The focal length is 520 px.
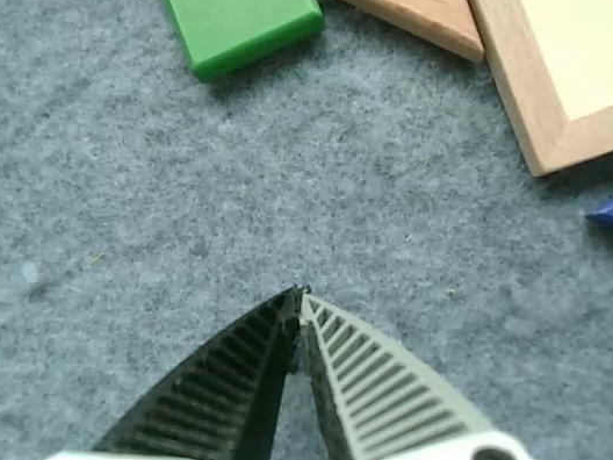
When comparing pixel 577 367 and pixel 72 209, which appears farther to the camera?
pixel 72 209

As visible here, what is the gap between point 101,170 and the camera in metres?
0.14

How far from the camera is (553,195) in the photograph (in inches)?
4.99

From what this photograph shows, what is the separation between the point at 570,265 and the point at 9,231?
147 mm

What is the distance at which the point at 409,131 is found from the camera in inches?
5.23

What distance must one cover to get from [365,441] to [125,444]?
0.04 m

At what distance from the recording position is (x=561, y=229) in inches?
4.96

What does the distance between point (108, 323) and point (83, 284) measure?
13 mm

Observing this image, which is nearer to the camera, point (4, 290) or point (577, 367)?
point (577, 367)

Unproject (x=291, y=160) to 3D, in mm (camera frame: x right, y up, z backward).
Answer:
(-4, 18, -137)

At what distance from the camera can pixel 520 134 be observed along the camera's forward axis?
122mm

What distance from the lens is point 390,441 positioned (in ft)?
0.26

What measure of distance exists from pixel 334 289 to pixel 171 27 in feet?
0.27

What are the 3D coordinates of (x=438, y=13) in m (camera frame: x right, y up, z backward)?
(0.031, 0.051, -0.123)

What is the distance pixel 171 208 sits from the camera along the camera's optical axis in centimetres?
14.1

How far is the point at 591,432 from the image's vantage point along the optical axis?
0.12 meters

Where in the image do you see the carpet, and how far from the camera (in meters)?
[98,215], 0.144 meters
